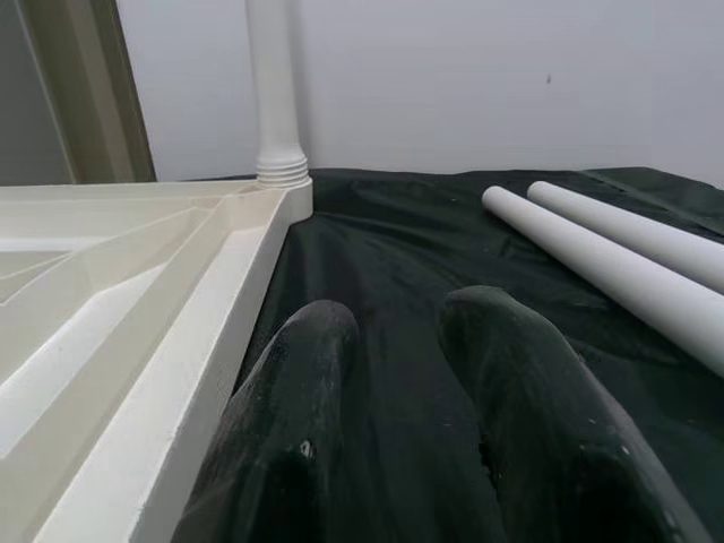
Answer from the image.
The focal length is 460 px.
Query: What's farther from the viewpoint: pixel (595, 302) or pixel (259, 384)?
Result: Pixel (595, 302)
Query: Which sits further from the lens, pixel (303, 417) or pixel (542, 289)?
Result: Pixel (542, 289)
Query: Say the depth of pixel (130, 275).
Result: 0.318 m
